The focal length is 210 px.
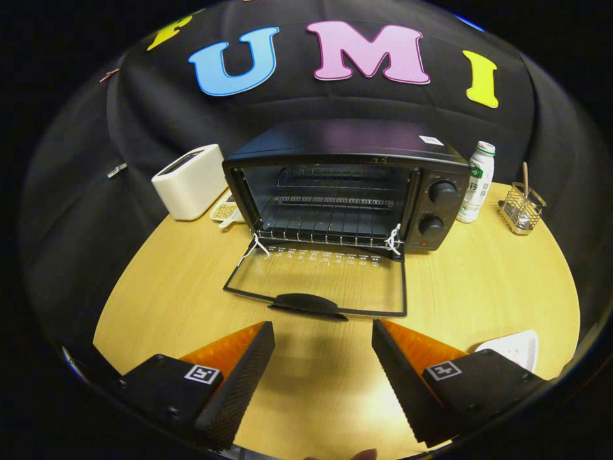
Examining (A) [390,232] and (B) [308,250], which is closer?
(A) [390,232]

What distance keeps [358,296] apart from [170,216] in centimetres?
62.0

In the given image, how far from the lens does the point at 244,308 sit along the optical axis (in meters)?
0.302

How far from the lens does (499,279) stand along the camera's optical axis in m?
0.242

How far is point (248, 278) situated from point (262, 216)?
12.7 centimetres

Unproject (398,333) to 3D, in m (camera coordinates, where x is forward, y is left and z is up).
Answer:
(0.106, -0.056, -0.074)

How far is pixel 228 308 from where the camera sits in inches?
12.09

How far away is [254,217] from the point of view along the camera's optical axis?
0.355m

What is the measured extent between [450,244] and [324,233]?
9.69 inches

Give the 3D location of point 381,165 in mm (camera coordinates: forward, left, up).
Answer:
(221, -85, 87)

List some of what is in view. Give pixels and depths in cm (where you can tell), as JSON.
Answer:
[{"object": "white toaster", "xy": [191, 182], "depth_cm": 47.5}, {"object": "white plate", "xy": [514, 348]}, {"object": "wire rack", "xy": [325, 220]}, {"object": "white bottle", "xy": [477, 182], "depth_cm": 30.0}, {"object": "black toaster oven", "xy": [351, 185]}, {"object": "wire holder", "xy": [522, 209]}]

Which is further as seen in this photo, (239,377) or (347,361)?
(347,361)

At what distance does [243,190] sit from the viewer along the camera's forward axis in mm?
307

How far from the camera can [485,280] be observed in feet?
0.828

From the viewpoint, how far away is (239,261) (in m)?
0.386

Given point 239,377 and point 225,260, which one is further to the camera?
point 225,260

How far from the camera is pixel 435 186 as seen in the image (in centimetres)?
21.9

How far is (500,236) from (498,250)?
0.179 feet
